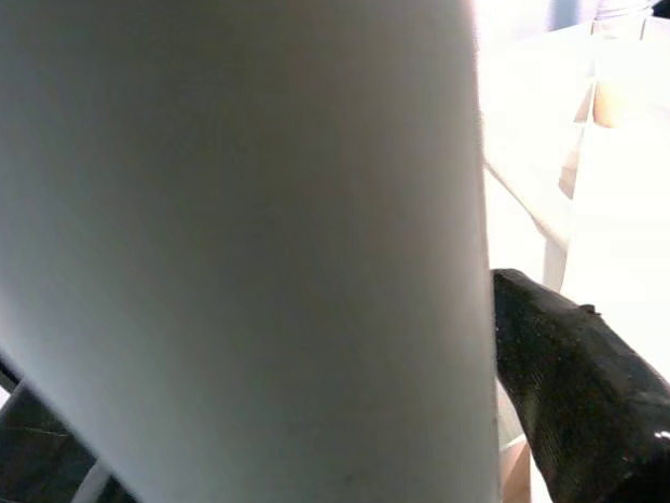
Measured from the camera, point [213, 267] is 0.047 meters away.
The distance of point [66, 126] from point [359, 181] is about 0.031 meters.
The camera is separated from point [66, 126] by 0.045 meters.
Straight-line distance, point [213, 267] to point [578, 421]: 0.059 meters.
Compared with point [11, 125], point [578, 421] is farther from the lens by 0.021 meters.
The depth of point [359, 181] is 0.048 meters.
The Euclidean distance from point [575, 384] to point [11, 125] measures 0.080 meters.
